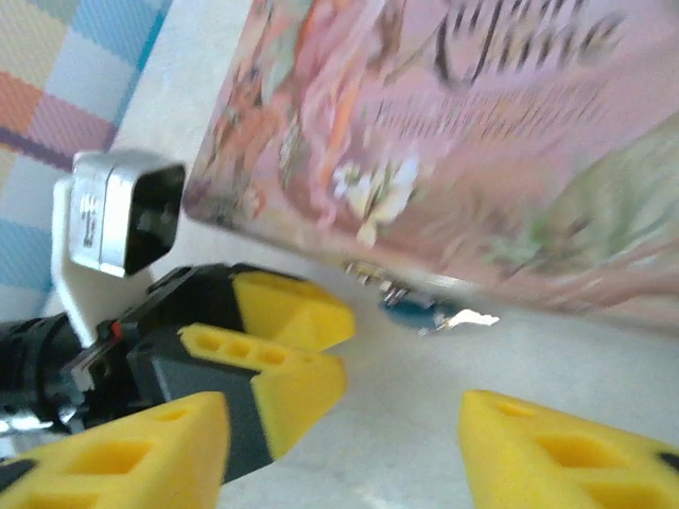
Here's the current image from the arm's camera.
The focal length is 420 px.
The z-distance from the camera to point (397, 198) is fourteen centimetres.
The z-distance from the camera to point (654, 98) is ten centimetres.
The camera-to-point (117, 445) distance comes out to seven centimetres.
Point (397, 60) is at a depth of fifteen centimetres.
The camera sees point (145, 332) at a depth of seventeen centimetres.
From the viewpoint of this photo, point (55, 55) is fifty-two centimetres away.
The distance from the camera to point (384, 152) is fifteen centimetres.
